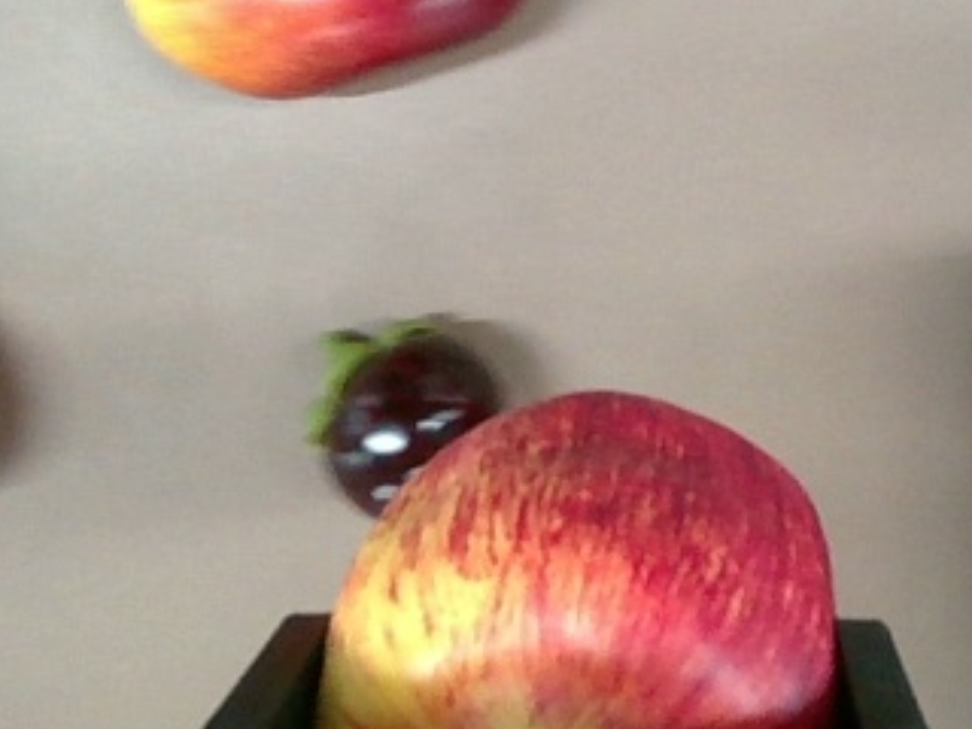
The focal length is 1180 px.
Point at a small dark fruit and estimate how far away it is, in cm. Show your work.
Position in the image: (408, 387)
Edge pixels: (322, 452), (453, 339)
Apparent span = sqrt((453 - 322)^2 + (452 - 339)^2) = 173 px
Actual span: about 5.3 cm
Distance from the camera = focal length * actual span / apparent span = 1180 * 5.3 / 173 = 36.2 cm
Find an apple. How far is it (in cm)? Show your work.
Position in the image: (575, 703)
Edge pixels: (320, 684), (833, 684)
Apparent span = 833 - 320 = 513 px
Actual span: about 6.1 cm
Distance from the camera = focal length * actual span / apparent span = 1180 * 6.1 / 513 = 14.0 cm
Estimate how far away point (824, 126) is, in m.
0.38
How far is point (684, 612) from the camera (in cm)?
13.3
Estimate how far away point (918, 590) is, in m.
0.41
